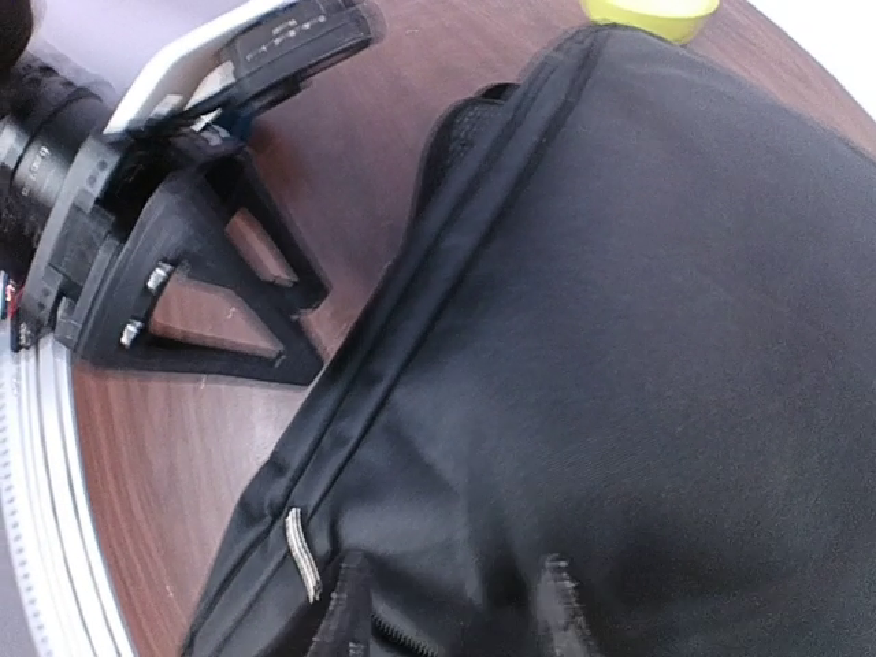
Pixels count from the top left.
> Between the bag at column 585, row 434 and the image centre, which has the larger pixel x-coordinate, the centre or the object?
the object
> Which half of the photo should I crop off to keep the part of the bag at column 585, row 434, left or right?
left
